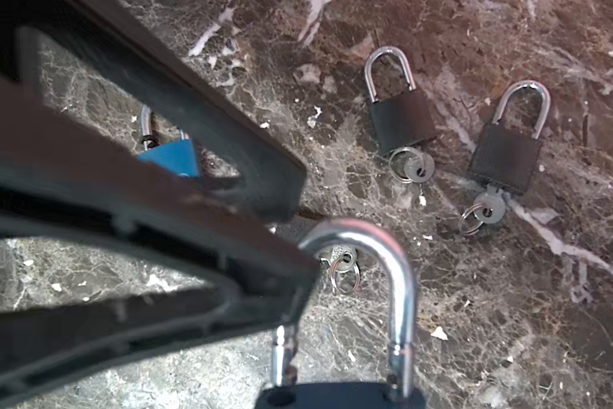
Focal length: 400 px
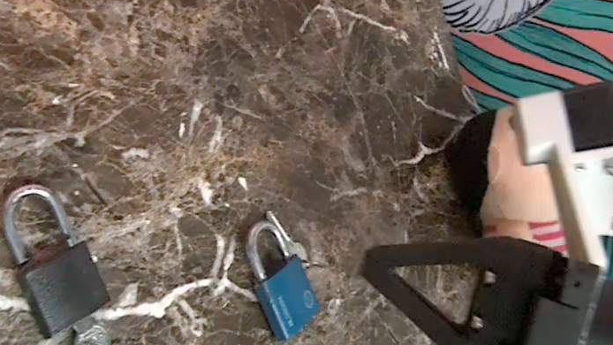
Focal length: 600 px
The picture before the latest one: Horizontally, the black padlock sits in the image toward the right.
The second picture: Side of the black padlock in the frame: left.
